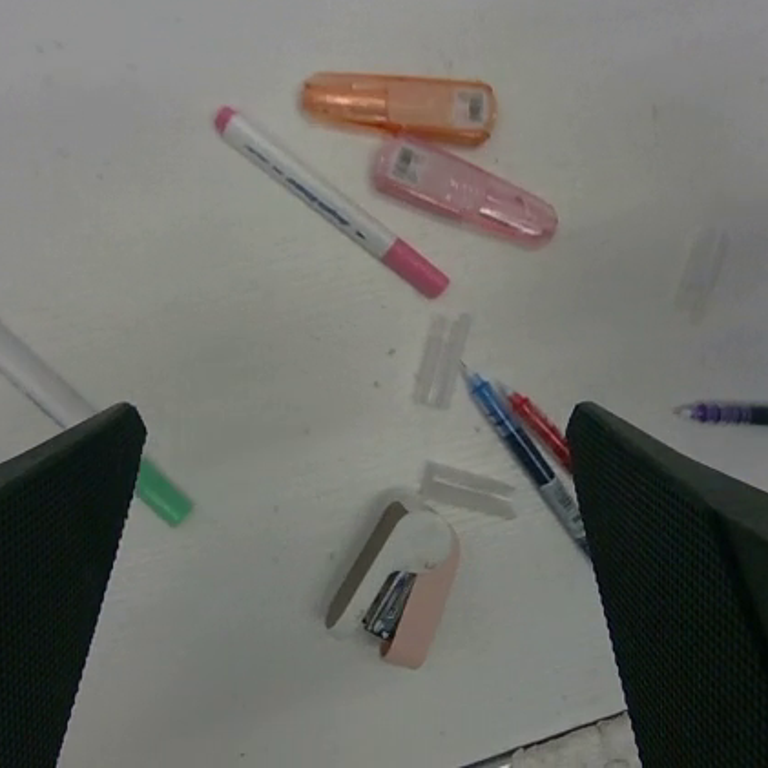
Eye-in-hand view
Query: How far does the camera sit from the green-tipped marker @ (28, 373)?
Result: Roughly 28.8 cm.
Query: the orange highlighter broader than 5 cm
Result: no
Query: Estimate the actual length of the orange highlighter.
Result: 8.7 cm, roughly.
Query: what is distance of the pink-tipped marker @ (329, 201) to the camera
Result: About 30.4 cm from the camera.
